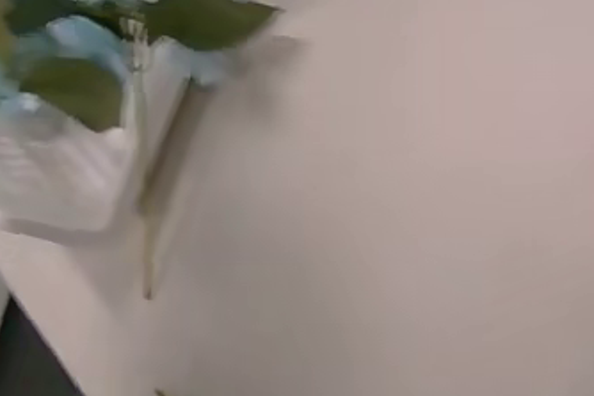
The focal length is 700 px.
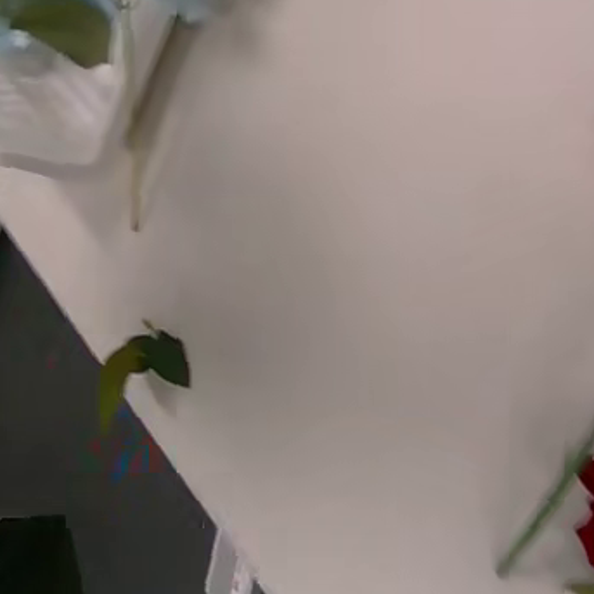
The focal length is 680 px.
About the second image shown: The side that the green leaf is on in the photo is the left.
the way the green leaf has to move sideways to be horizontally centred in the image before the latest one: right.
